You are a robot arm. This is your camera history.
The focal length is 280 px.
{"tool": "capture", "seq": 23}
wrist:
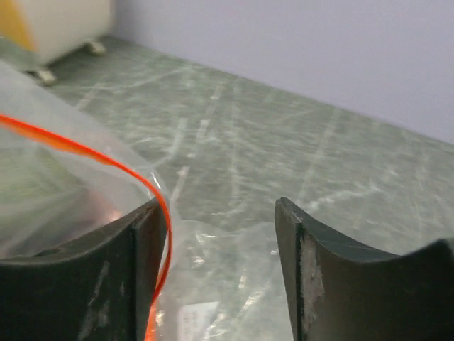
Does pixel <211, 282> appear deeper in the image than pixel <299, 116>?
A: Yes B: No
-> B
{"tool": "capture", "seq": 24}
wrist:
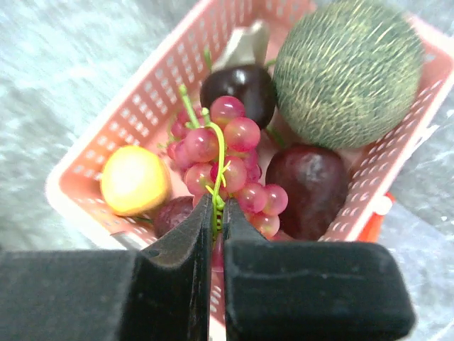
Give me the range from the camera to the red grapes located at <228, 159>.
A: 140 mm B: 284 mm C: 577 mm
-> A
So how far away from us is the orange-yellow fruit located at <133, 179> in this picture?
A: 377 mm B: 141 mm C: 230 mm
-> C
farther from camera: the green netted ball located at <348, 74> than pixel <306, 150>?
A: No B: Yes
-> A
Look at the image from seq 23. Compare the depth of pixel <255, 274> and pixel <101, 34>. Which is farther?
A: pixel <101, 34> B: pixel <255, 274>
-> A
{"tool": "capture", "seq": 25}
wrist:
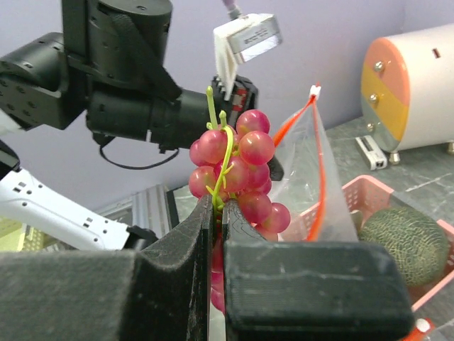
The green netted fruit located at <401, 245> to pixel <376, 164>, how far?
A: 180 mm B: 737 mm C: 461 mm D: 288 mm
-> D
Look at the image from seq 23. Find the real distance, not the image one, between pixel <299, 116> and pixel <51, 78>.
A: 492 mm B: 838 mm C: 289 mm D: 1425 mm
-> A
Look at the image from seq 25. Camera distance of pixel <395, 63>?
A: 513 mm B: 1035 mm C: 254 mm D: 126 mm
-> A
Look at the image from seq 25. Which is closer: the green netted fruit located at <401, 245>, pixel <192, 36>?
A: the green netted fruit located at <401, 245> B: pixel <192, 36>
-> A
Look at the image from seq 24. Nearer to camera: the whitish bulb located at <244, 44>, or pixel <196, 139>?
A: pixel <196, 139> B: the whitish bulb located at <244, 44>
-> A
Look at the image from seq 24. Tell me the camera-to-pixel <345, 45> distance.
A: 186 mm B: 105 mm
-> A
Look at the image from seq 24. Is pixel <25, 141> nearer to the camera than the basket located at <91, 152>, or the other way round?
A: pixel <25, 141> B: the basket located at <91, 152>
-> B
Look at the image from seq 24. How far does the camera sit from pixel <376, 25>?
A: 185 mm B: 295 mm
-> A
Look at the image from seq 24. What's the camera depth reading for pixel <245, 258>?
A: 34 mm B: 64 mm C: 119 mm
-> A
